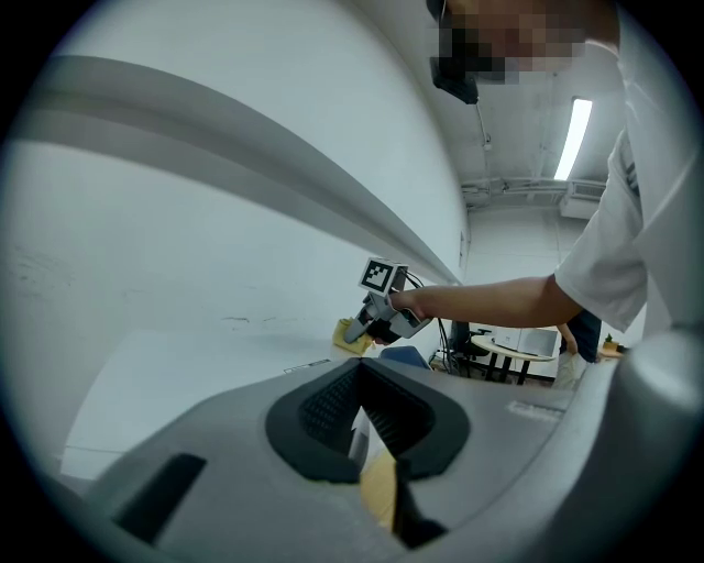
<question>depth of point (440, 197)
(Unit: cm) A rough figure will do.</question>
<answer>roughly 132 cm</answer>
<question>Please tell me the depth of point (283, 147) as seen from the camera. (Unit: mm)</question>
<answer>roughly 388 mm</answer>
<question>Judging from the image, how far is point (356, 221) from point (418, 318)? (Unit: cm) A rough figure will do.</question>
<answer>roughly 62 cm</answer>
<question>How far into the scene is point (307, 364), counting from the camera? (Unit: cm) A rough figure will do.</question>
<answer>roughly 62 cm</answer>
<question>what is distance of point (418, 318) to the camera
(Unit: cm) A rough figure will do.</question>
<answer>roughly 29 cm</answer>
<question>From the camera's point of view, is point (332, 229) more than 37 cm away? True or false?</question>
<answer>true</answer>
